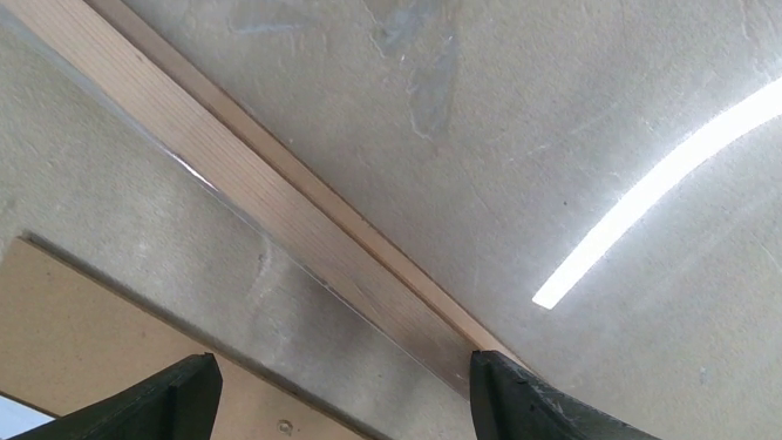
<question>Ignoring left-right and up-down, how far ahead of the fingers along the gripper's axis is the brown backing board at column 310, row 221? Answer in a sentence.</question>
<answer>The axial distance from the jaws to the brown backing board at column 310, row 221 is 2.6 centimeters.</answer>
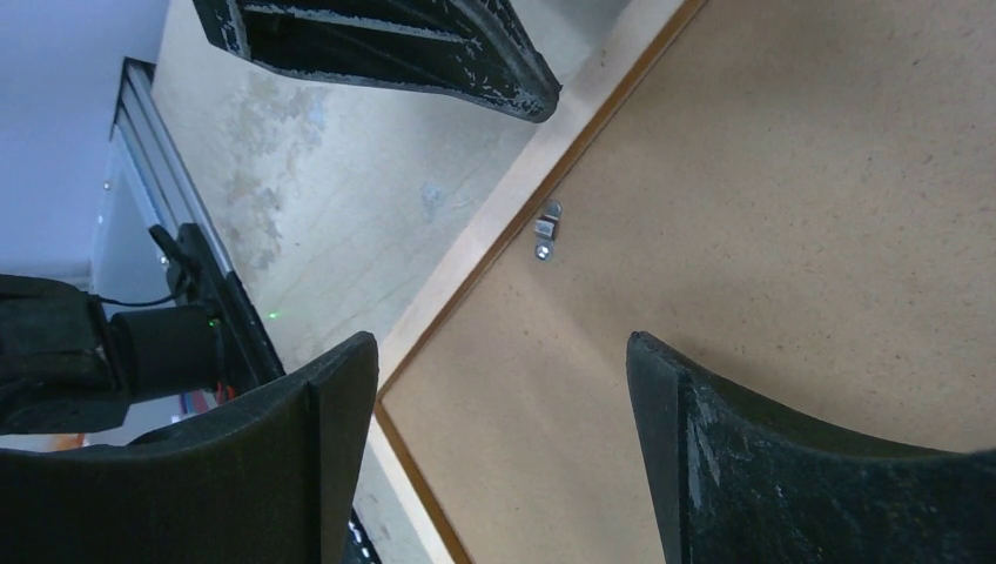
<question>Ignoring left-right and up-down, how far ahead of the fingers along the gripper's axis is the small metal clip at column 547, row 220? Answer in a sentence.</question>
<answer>The axial distance from the jaws to the small metal clip at column 547, row 220 is 5.3 centimeters.</answer>
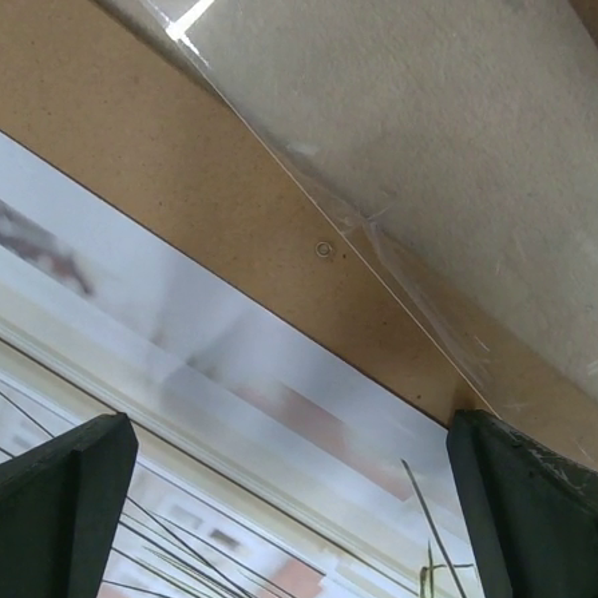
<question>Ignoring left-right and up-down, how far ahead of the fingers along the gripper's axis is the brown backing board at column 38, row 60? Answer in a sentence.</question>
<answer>The axial distance from the jaws to the brown backing board at column 38, row 60 is 5.2 centimeters.</answer>
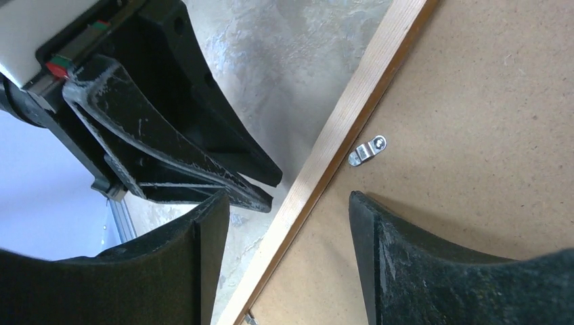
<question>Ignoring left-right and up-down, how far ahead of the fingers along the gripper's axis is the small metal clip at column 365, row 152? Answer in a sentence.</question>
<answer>The axial distance from the jaws to the small metal clip at column 365, row 152 is 2.1 centimeters.</answer>
